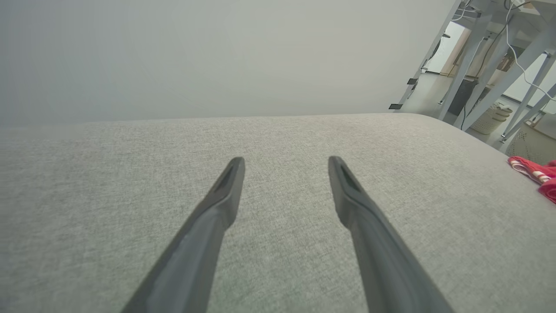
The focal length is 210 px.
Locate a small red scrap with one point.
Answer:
[538, 176]

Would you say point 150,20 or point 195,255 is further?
point 150,20

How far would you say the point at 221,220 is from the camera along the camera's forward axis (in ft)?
0.246

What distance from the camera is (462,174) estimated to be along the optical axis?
259mm

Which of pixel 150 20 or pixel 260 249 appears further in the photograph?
pixel 150 20

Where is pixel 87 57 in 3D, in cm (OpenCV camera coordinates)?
(-32.4, -15.6, 34.6)

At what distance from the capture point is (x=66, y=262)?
0.318 feet

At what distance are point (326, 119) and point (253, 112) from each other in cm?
25.1

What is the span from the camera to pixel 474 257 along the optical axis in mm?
153

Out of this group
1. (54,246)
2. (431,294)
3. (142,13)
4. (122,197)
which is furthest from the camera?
(142,13)

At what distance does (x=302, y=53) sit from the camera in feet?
1.617

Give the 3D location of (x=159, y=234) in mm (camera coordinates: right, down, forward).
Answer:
(-68, 49, 119)

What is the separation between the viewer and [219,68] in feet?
1.451

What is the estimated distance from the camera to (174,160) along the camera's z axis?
0.174 m

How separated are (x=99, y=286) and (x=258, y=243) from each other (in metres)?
0.079

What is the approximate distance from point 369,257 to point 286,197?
10.4 cm

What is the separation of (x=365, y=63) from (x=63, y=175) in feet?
2.119

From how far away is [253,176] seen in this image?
176 mm
